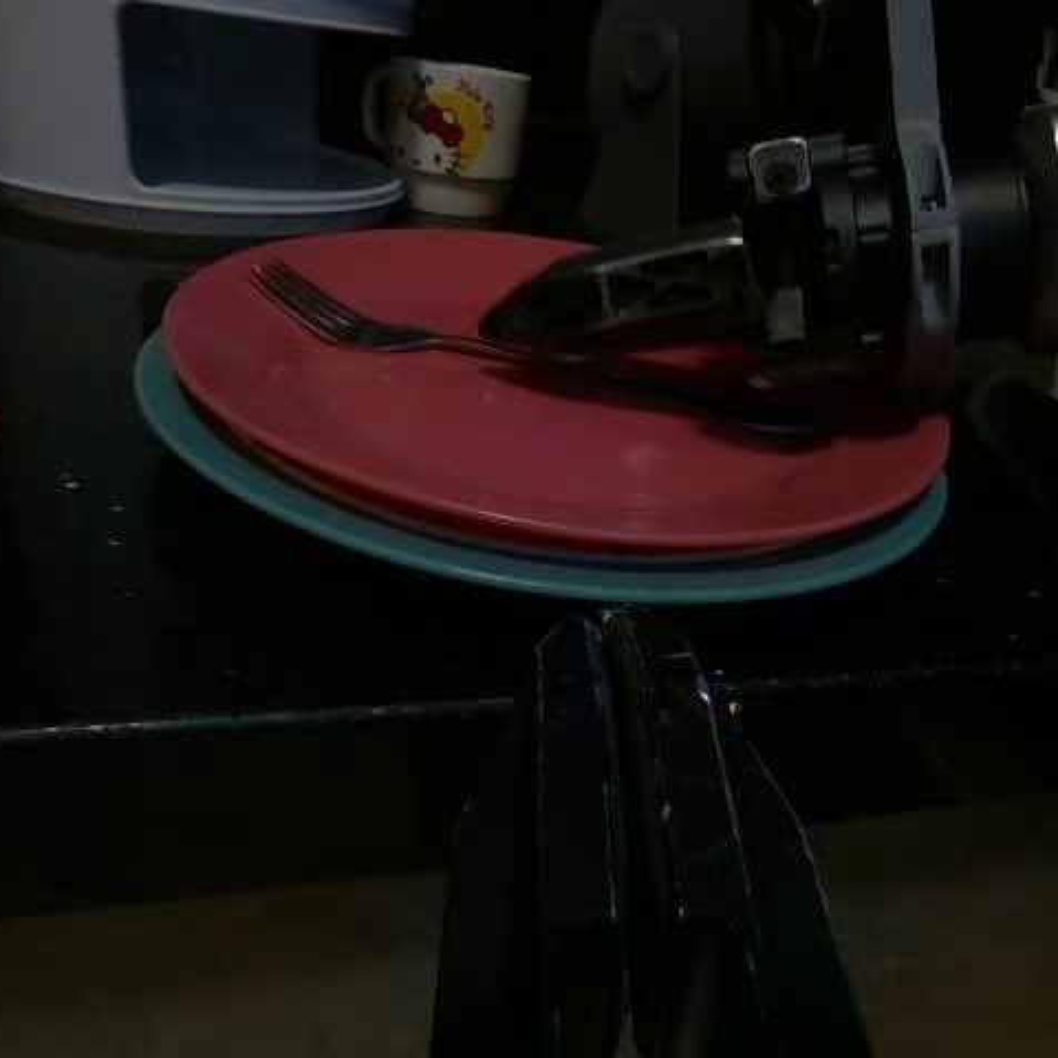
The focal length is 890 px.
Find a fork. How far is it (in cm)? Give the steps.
Location: (318, 309)
Endpoints: (257, 287), (786, 433)
Size in pixels = √((786 - 257)² + (433 - 287)²) = 549 px
Real size ≈ 16.6 cm
Depth = focal length × real size / size in pixels = 890 × 16.6 / 549 = 26.9 cm
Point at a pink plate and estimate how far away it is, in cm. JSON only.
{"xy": [446, 435], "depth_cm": 23.8}
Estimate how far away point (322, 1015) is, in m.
0.237
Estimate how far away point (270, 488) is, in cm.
18.5
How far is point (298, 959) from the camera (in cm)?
22.4
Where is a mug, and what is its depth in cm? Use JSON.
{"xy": [450, 122], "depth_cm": 50.6}
